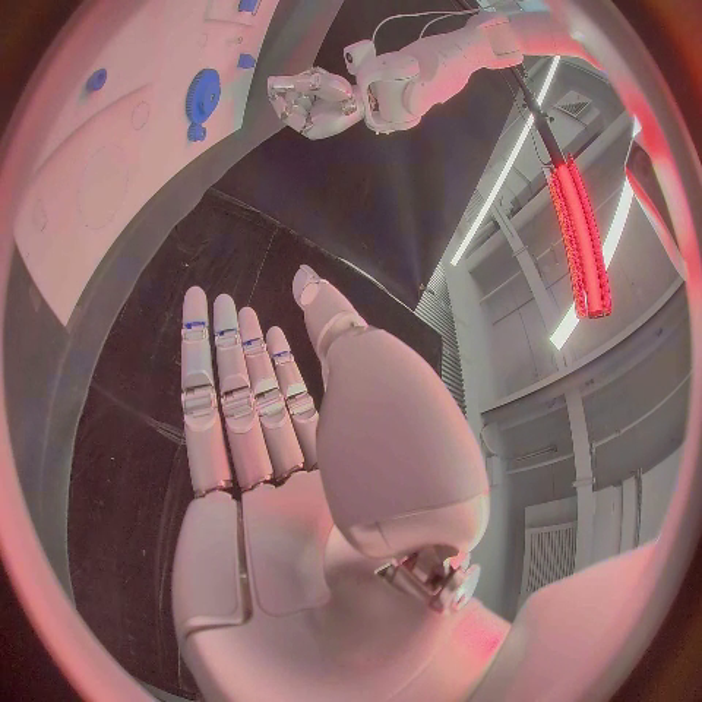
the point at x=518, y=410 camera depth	131.6 cm
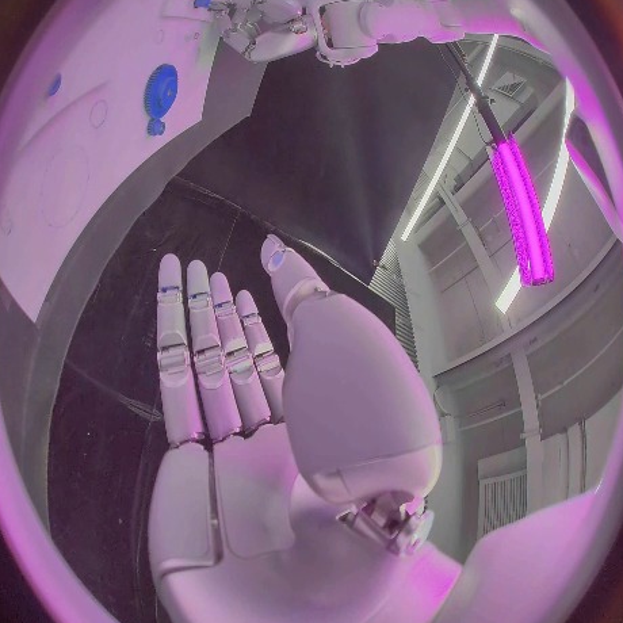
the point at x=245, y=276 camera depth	78.0 cm
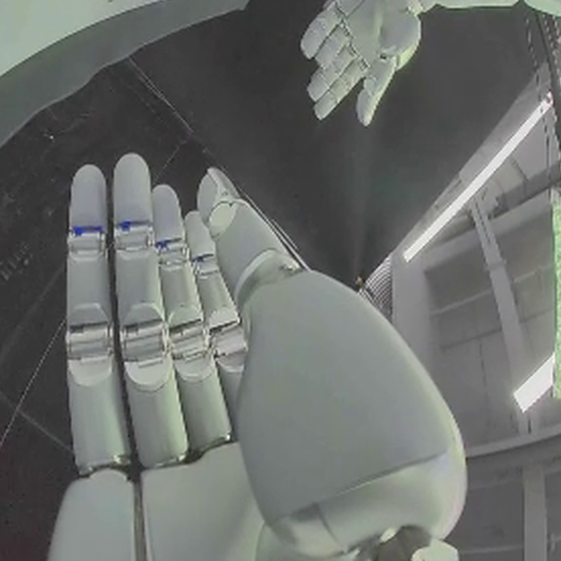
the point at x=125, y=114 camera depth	70.7 cm
